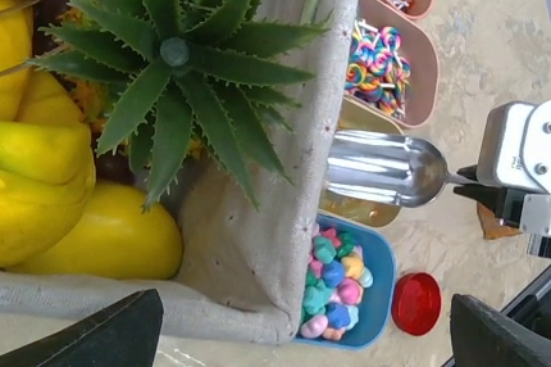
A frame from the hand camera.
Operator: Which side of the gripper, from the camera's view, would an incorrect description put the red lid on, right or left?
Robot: left
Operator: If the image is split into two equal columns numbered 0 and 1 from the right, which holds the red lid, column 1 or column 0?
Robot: column 0
